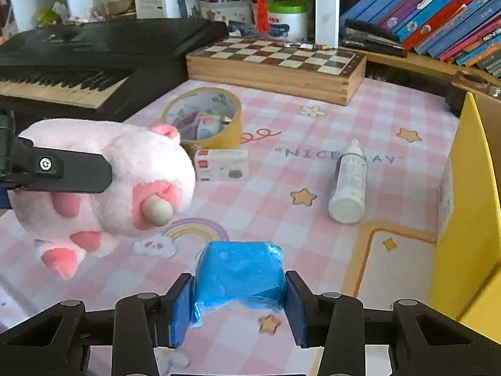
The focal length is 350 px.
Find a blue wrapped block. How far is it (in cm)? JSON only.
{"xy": [239, 274], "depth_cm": 12.1}
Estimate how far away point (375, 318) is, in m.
0.09
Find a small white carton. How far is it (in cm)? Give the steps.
Pixel: (222, 164)
Edge pixels: (221, 148), (222, 180)
Apparent span = √((222 − 221)² + (180 − 148)²) = 32 px
Actual span ≈ 3.4 cm
Depth = focal length × actual span ÷ apparent span = 350 × 3.4 ÷ 32 = 37.2 cm
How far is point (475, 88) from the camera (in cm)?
43.4
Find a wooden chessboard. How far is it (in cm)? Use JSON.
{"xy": [276, 65], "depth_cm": 51.6}
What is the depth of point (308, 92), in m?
0.51
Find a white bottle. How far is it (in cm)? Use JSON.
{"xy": [349, 180], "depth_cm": 31.2}
